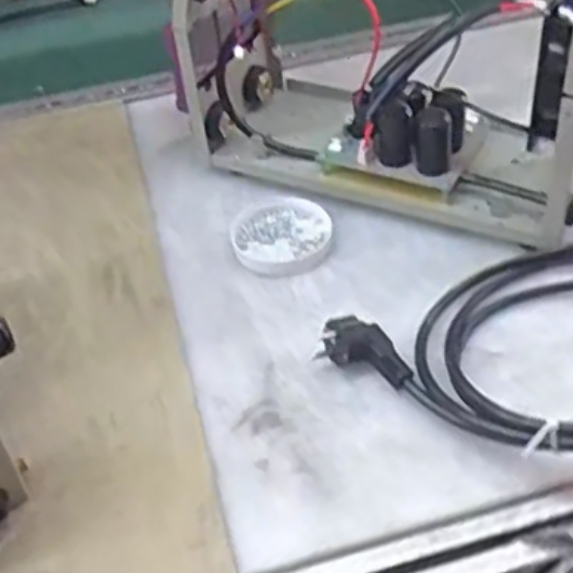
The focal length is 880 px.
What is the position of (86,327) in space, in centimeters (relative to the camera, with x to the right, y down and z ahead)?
(-16.6, 3.4, 73.1)

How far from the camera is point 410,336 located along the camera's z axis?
66.3 centimetres

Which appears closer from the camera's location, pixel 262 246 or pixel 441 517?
pixel 441 517

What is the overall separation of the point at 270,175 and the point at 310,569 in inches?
16.31

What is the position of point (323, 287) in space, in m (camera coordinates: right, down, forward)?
(0.031, 0.001, 0.726)

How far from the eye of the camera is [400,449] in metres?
0.599

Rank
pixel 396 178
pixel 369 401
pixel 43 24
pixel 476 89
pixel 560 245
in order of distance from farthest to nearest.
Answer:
pixel 43 24
pixel 476 89
pixel 396 178
pixel 560 245
pixel 369 401

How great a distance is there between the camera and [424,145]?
767 millimetres

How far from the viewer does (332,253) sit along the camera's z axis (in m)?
0.755

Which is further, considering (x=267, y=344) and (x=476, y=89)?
(x=476, y=89)

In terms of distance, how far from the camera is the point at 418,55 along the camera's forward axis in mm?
781

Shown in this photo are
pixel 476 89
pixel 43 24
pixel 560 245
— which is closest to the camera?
pixel 560 245

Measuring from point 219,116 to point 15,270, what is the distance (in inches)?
10.06

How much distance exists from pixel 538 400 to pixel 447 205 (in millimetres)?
222

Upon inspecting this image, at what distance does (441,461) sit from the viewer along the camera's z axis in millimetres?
590

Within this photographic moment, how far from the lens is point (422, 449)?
0.597 meters

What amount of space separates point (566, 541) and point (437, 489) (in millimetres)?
85

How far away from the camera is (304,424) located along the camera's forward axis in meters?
0.623

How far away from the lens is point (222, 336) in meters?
0.687

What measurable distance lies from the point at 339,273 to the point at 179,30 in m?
0.253

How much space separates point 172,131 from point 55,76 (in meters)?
0.292

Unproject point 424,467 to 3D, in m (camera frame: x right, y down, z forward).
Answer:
(0.092, 0.121, 0.587)

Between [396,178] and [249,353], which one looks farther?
[396,178]
